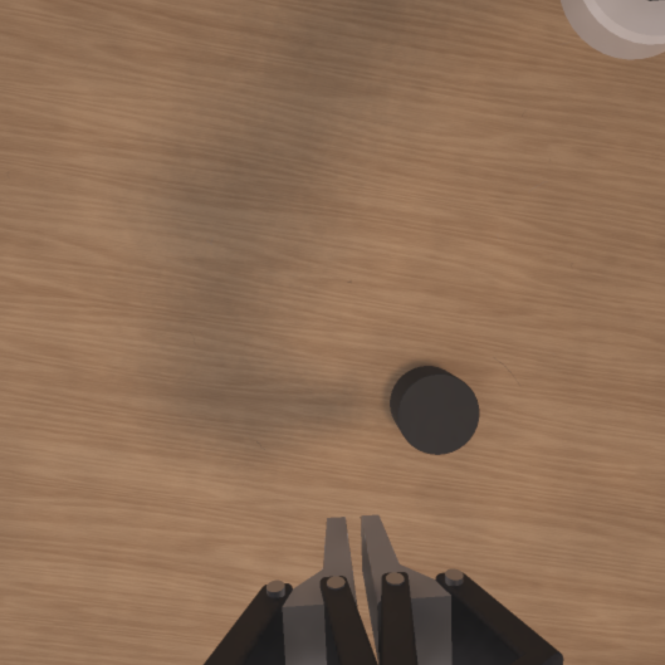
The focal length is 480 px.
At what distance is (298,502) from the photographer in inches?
11.57

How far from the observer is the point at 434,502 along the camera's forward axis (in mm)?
297

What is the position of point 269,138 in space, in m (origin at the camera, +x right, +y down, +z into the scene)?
(-0.036, -0.112, 0.276)

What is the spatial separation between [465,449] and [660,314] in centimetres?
14.5

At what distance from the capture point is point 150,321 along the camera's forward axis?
0.282 m

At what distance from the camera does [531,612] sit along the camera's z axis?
1.000ft

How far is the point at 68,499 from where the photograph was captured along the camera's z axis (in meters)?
0.289

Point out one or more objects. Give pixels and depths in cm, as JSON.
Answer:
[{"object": "cylinder", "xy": [434, 410], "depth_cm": 26.2}]

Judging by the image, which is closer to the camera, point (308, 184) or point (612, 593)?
point (308, 184)

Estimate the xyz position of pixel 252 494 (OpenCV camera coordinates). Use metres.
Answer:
(-0.049, 0.099, 0.293)

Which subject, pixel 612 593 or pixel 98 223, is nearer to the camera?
pixel 98 223

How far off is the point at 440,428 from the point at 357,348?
2.61 inches

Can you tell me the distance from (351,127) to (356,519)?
0.236 metres

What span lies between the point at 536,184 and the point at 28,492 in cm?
35.5

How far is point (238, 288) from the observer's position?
0.282 m

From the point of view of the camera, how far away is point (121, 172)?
0.275m

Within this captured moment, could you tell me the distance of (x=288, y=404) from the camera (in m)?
0.289
